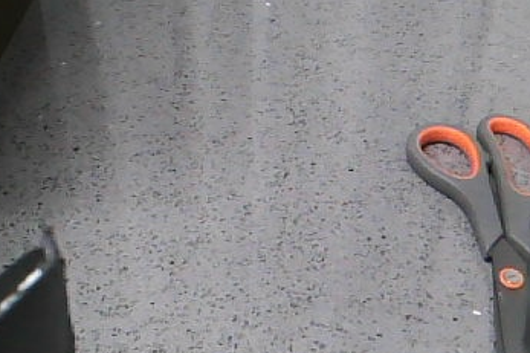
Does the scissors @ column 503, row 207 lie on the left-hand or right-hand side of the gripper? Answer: Right.
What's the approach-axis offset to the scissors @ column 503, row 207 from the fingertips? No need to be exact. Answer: 22 centimeters.
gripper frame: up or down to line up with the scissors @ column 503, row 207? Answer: Down.
